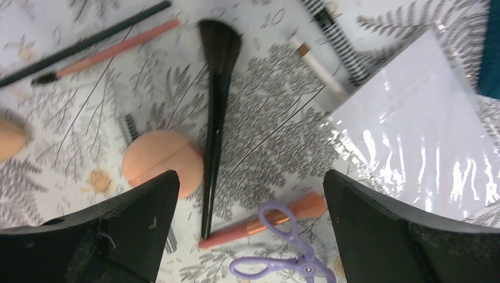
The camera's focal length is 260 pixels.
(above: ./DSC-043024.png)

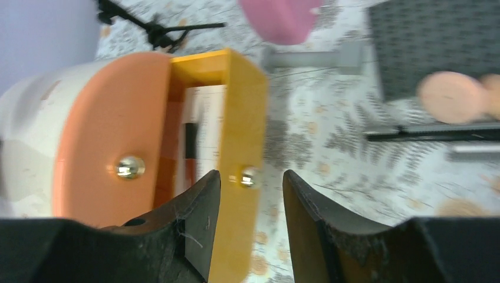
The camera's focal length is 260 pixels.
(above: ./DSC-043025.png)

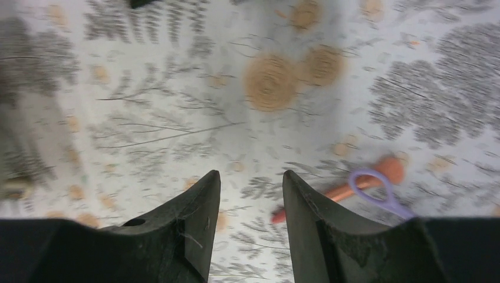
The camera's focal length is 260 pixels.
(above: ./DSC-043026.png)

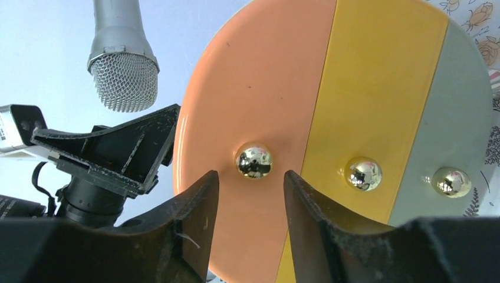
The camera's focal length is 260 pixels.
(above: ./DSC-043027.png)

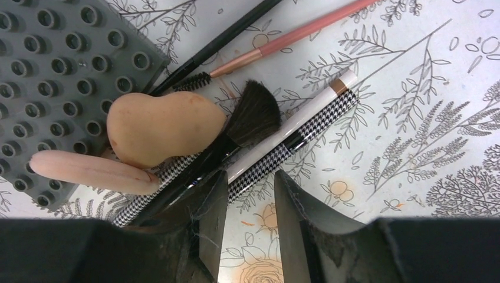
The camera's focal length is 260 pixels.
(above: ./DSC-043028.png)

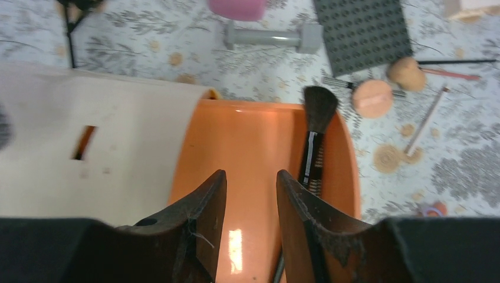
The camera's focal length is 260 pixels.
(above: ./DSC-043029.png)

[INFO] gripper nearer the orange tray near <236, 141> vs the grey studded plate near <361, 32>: The orange tray
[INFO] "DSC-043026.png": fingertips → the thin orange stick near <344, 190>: 0.102 meters
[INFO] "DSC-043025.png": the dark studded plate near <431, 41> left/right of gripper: Right
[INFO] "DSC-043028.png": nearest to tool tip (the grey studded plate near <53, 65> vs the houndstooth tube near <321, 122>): The houndstooth tube
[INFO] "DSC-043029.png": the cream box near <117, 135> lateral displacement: Left by 0.079 meters
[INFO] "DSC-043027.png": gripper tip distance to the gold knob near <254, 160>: 0.011 meters
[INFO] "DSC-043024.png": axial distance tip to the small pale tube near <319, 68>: 0.065 meters
